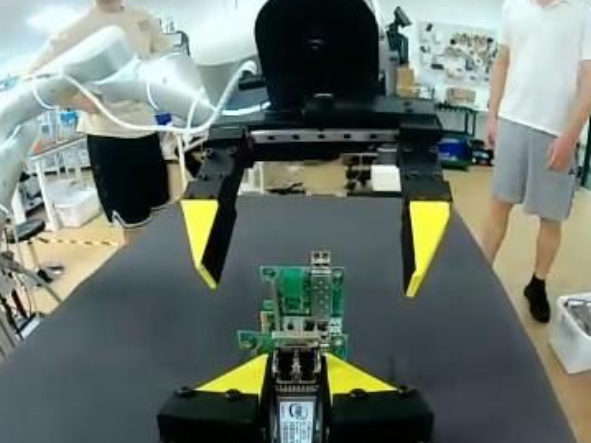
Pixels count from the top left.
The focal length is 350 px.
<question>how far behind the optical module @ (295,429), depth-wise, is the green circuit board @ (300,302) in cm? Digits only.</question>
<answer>16.9</answer>
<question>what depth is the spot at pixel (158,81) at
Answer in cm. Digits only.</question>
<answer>49.4</answer>
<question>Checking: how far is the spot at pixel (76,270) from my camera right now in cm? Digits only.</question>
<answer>206.4</answer>
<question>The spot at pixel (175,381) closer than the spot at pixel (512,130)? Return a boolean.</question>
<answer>True</answer>
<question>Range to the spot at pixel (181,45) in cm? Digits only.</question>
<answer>379.0</answer>
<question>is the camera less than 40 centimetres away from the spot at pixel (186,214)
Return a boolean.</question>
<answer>True</answer>
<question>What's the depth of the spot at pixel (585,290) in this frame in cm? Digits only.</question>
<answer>143.4</answer>
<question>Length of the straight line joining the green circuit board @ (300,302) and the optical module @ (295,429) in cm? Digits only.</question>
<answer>16.9</answer>
